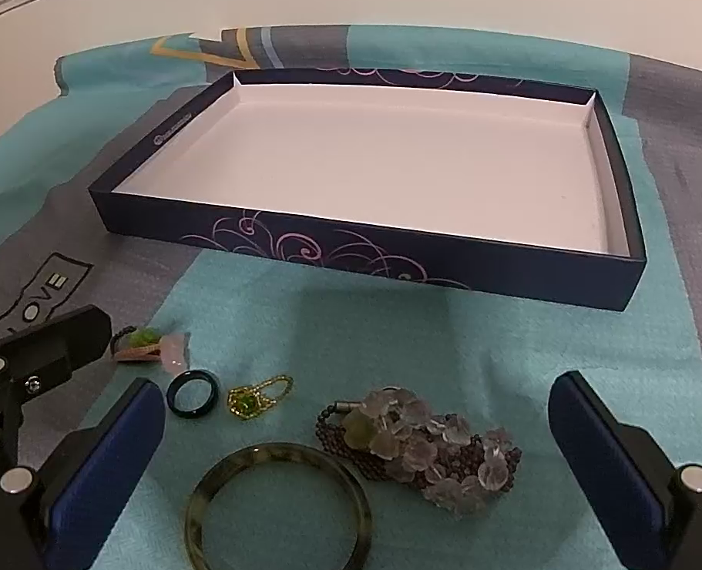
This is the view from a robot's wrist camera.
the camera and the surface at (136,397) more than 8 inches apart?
No.
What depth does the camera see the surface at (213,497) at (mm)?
151 millimeters.
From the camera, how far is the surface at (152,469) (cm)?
15.9 centimeters.
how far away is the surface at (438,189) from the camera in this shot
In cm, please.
26.4 centimeters.
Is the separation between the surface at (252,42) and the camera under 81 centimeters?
Yes.
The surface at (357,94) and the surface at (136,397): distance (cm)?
31.0 centimeters.
